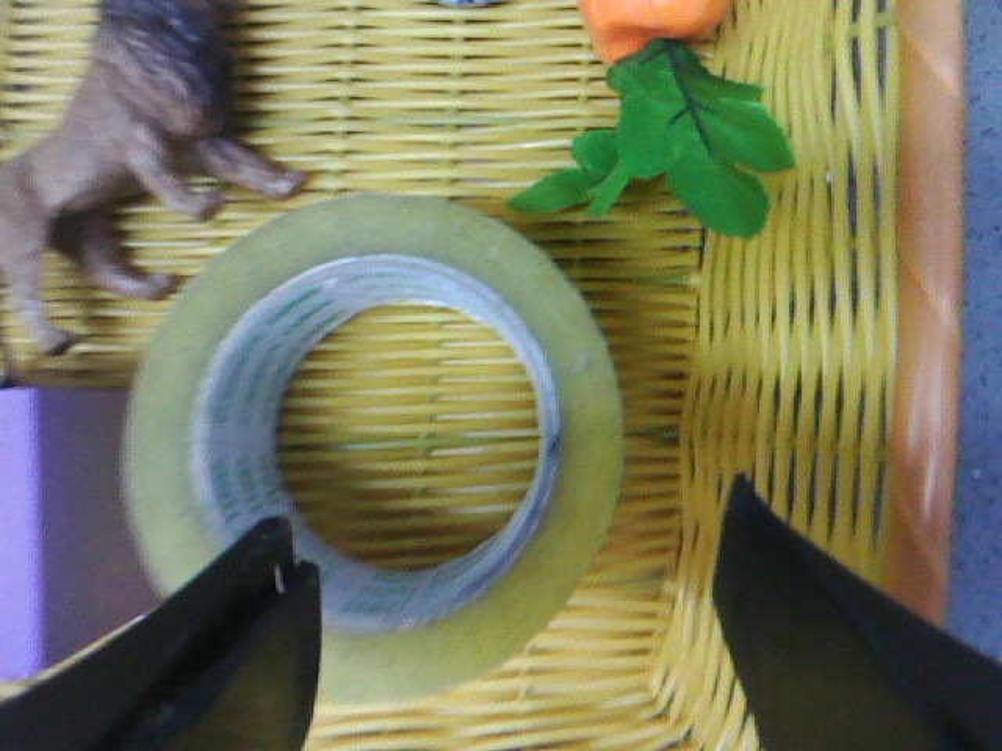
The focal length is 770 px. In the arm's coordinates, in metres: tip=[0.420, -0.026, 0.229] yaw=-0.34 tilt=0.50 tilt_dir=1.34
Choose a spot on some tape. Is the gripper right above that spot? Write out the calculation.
Tape: at (589, 421)
Where the gripper would land: (528, 533)
Offset right in the picture ≈ 0.014 m
Offset up in the picture ≈ 0.025 m
Picture right, in the arm's axes = (cos(yaw), sin(yaw)) = (cos(-0.34), sin(-0.34)) = (0.943, -0.333)
Picture up, in the arm's axes = (-sin(yaw), cos(yaw)) = (0.333, 0.943)
Move = offset right × picture right + offset up × picture up = 0.014 × (0.943, -0.333) + 0.025 × (0.333, 0.943) = (0.022, 0.019) m
Goal = tip + move = (0.420, -0.026) + (0.022, 0.019) = (0.442, -0.007) m
Distance to move = √(0.022² + 0.019²) = 0.029 m
Lined up (within 0.02 m)? 0.029 ≥ 0.02, so no
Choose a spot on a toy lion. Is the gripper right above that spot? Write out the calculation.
Toy lion: at (143, 110)
Where the gripper would land: (528, 533)
Offset right in the picture ≈ -0.102 m
Offset up in the picture ≈ 0.112 m
Picture right, in the arm's axes = (cos(yaw), sin(yaw)) = (cos(-0.34), sin(-0.34)) = (0.943, -0.333)
Picture up, in the arm's axes = (-sin(yaw), cos(yaw)) = (0.333, 0.943)
Move = offset right × picture right + offset up × picture up = -0.102 × (0.943, -0.333) + 0.112 × (0.333, 0.943) = (-0.059, 0.140) m
Goal = tip + move = (0.420, -0.026) + (-0.059, 0.140) = (0.361, 0.114) m
Distance to move = √((-0.059)² + 0.140²) = 0.152 m
Lined up (within 0.02 m)? 0.152 ≥ 0.02, so no
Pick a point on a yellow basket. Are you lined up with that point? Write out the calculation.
Yellow basket: at (922, 312)
Where the gripper would land: (528, 533)
Offset right in the picture ≈ 0.085 m
Offset up in the picture ≈ 0.046 m
Picture right, in the arm's axes = (cos(yaw), sin(yaw)) = (cos(-0.34), sin(-0.34)) = (0.943, -0.333)
Picture up, in the arm's axes = (-sin(yaw), cos(yaw)) = (0.333, 0.943)
Move = offset right × picture right + offset up × picture up = 0.085 × (0.943, -0.333) + 0.046 × (0.333, 0.943) = (0.095, 0.015) m
Goal = tip + move = (0.420, -0.026) + (0.095, 0.015) = (0.515, -0.011) m
Distance to move = √(0.095² + 0.015²) = 0.096 m
Lined up (within 0.02 m)? 0.096 ≥ 0.02, so no
